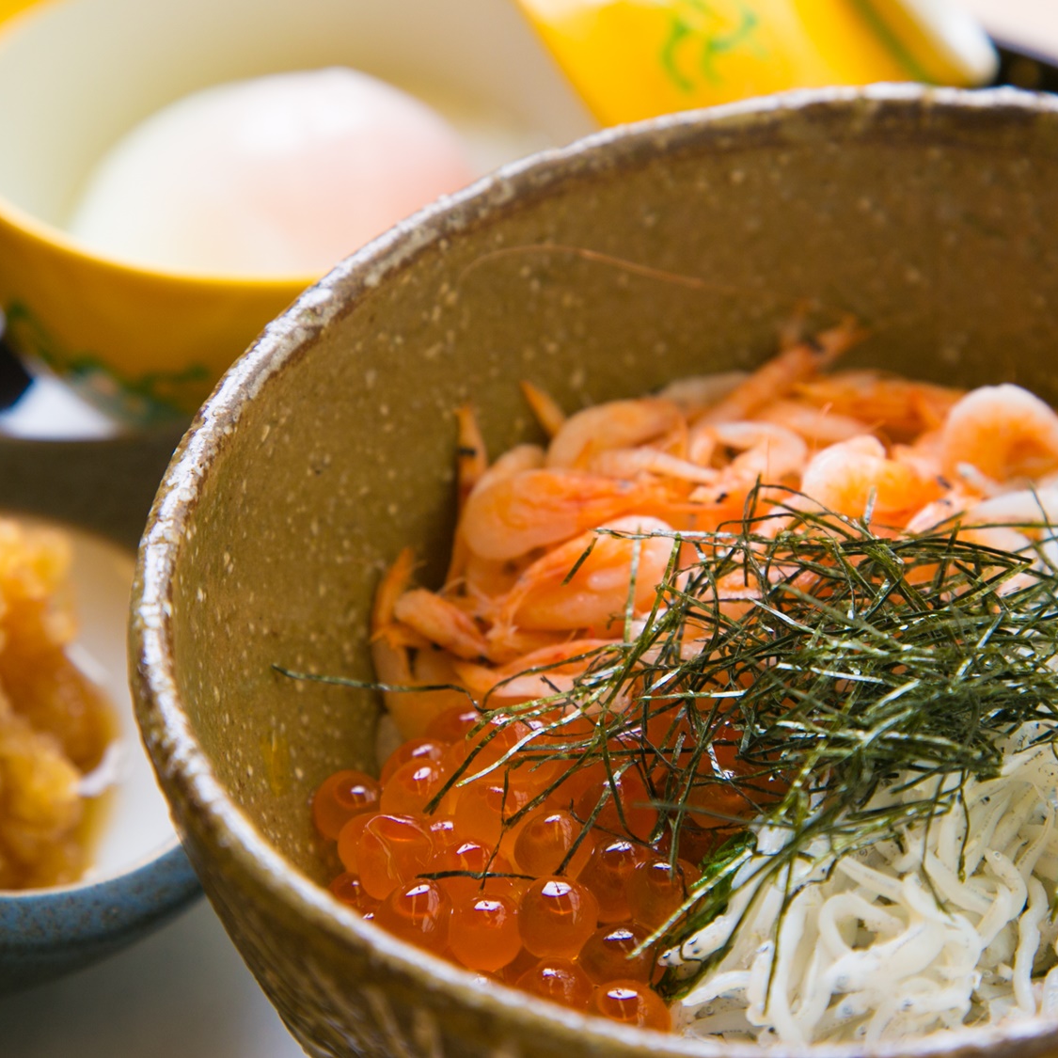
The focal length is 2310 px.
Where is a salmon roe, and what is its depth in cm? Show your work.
Position in the image: (517, 862)
Endpoints: (318, 791), (668, 915)
Apparent size = sqrt((668 - 318)**2 + (915 - 791)**2) = 371 px
Real size ~ 3.8 cm
Depth = focal length * real size / apparent size = 2310 * 3.8 / 371 = 23.7 cm
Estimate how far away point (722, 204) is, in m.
0.286
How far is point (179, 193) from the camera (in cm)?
33.9
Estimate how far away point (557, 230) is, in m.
0.276
